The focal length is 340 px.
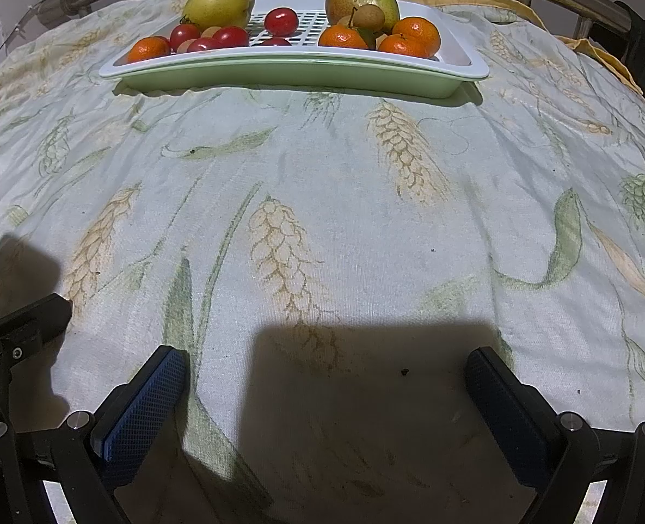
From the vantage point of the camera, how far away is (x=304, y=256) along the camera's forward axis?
13.3 centimetres

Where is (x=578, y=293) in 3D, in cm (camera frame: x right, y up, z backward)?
(11.6, -1.5, -11.9)

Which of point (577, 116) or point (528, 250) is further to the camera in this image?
point (577, 116)

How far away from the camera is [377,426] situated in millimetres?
95

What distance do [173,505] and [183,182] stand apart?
0.469 ft

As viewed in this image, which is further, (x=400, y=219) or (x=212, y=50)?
(x=212, y=50)

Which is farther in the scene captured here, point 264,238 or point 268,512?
point 264,238

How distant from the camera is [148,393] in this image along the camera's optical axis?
3.12 inches

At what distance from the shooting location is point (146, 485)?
3.15 inches

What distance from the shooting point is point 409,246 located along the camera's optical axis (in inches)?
5.36

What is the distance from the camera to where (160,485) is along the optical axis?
0.08 m

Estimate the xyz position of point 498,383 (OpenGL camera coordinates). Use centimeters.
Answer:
(5.0, -3.5, -8.1)

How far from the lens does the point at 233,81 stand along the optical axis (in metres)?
0.22

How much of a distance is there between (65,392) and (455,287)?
0.16m

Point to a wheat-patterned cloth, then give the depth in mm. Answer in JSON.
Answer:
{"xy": [379, 215], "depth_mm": 146}

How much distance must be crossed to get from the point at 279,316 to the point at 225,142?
0.369ft

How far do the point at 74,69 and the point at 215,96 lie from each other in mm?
276

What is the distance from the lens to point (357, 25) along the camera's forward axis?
0.680 feet
